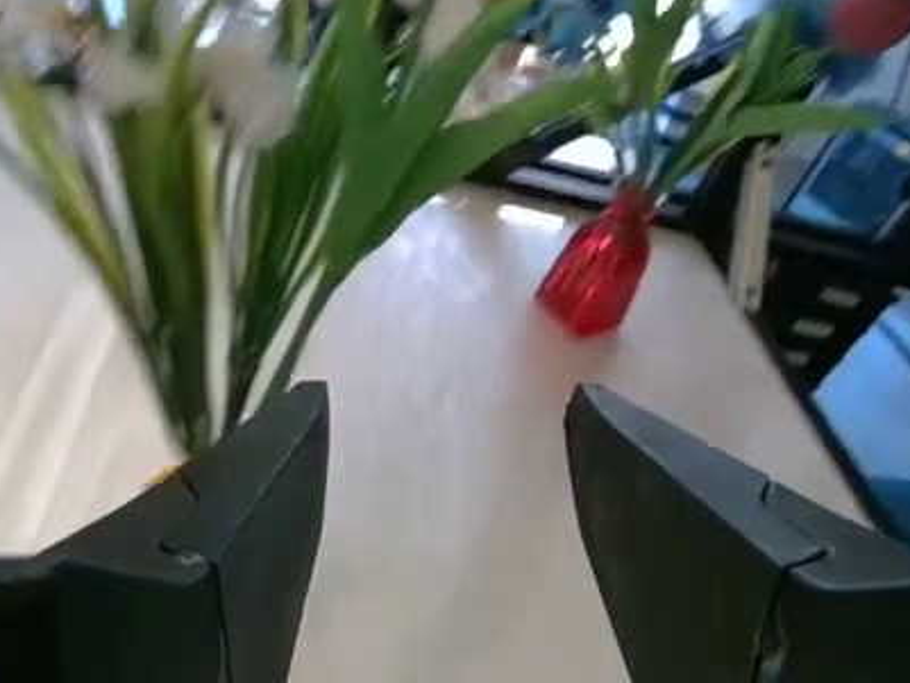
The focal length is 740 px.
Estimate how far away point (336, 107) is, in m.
0.231
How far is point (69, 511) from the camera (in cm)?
34.5
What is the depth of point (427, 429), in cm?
44.8
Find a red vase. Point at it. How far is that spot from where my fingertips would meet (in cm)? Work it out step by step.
Where the fingertips would meet: pixel (455, 413), depth ≈ 11.0 cm
Red vase: pixel (595, 273), depth ≈ 54.3 cm
Ahead = object depth − fingertip depth = 54.3 − 11.0 = 43.3 cm
Right of the fingertips ≈ 14.4 cm
Down from the fingertips ≈ -2.7 cm
Total distance = √(ahead² + right² + down²) = √(43.3² + 14.4² + (-2.7)²) = 45.7 cm
